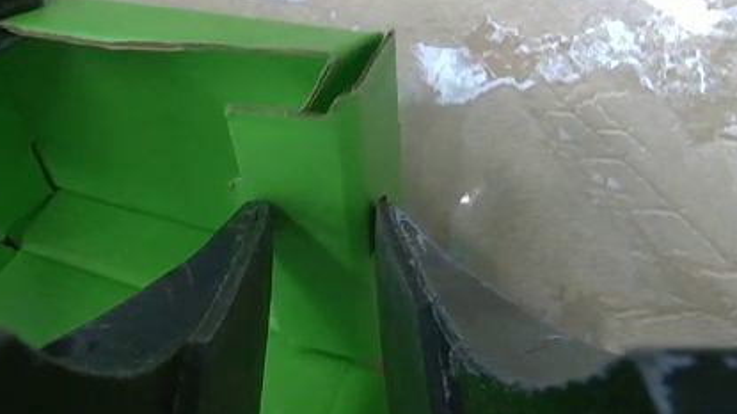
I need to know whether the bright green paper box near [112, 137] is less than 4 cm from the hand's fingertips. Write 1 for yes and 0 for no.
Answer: 0
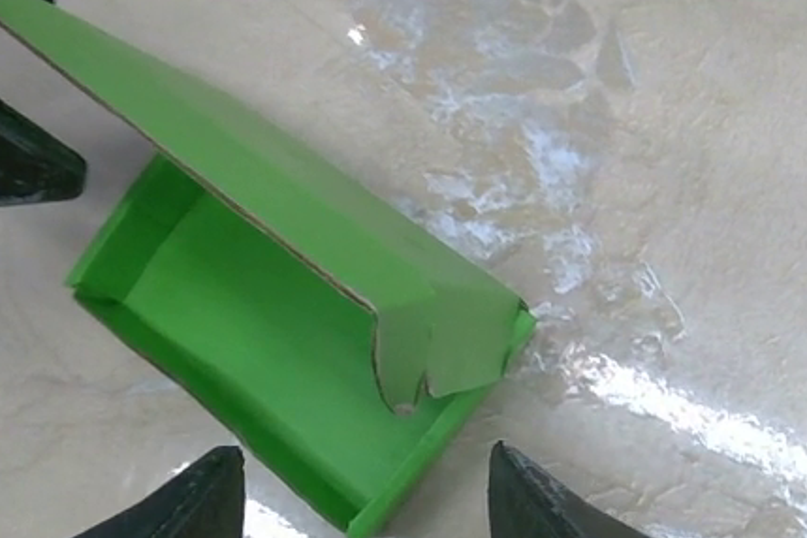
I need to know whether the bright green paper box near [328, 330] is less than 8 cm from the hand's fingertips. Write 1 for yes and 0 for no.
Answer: 0
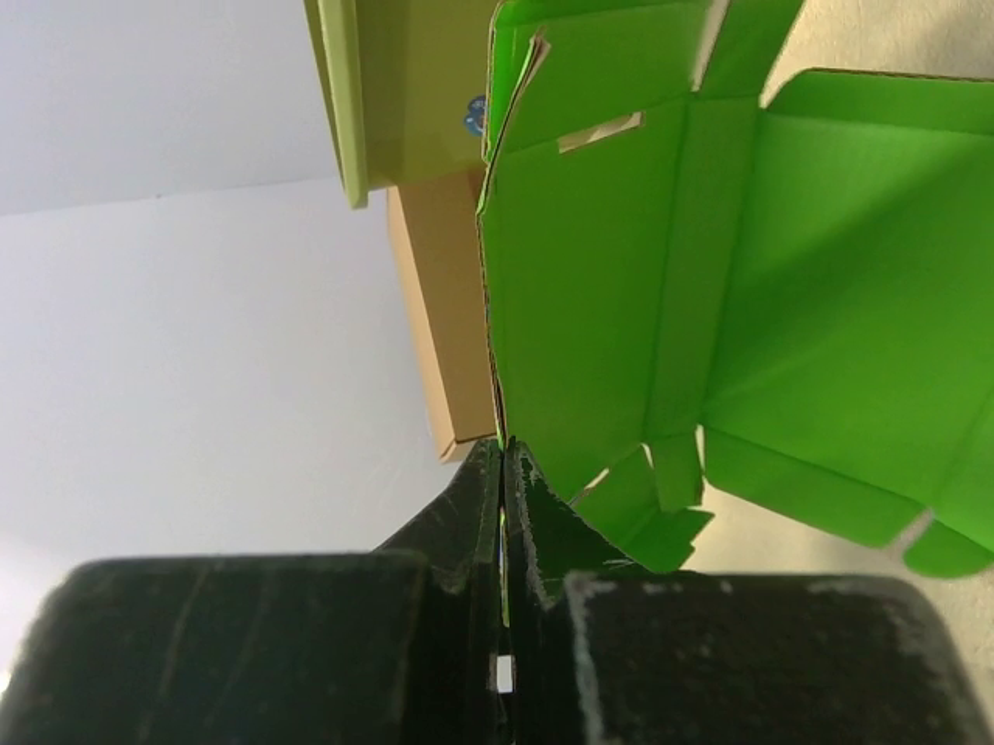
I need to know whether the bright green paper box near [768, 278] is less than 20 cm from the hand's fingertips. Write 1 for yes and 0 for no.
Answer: 1
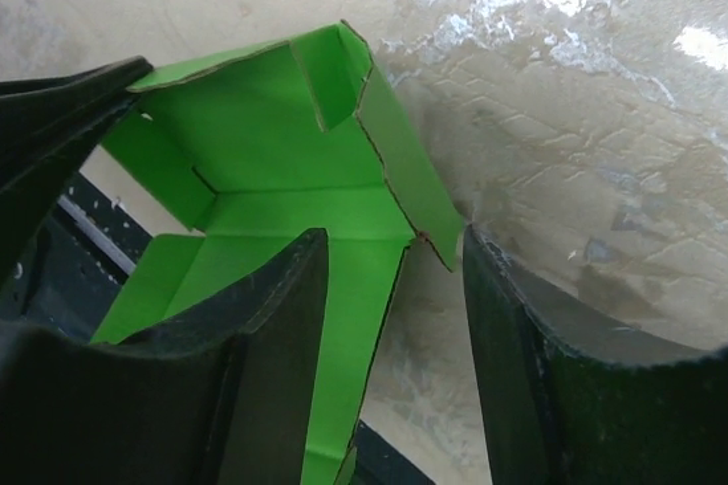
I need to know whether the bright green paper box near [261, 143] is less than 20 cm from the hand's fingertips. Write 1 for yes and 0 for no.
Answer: 1
